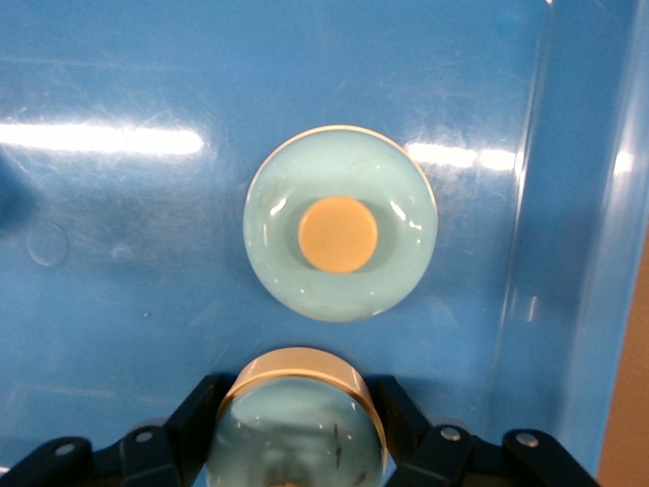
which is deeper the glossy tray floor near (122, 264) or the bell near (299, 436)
The glossy tray floor.
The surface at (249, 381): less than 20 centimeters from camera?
yes
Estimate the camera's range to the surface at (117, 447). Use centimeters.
About 11.2 centimeters from the camera.
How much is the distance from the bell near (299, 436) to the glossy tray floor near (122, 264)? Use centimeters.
~9.1 centimeters
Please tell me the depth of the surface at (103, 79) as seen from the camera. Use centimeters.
It's about 13.9 centimeters away.
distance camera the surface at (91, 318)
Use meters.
0.151 meters, roughly.
